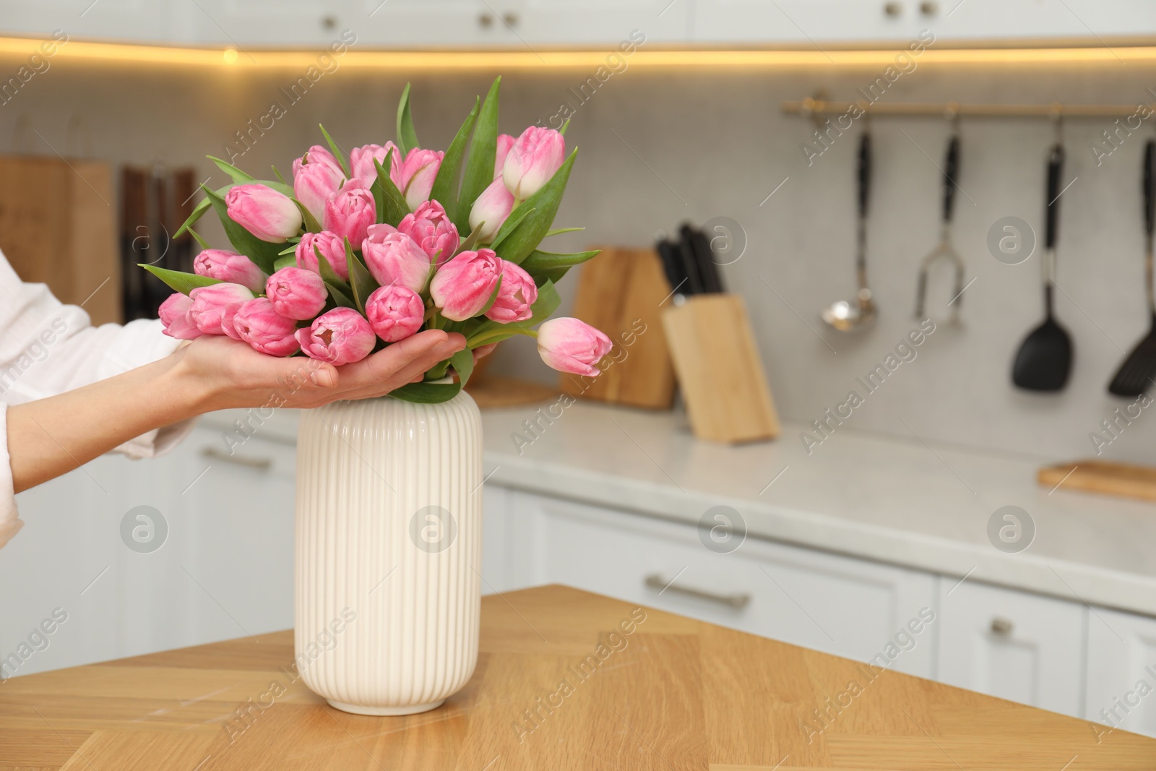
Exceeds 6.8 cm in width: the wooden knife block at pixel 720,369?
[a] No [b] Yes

b

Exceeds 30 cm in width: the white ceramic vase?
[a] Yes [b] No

b

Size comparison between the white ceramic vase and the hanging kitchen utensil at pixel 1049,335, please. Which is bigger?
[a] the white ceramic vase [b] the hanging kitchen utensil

b

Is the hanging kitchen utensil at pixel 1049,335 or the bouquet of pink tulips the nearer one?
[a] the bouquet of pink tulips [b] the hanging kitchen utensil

a

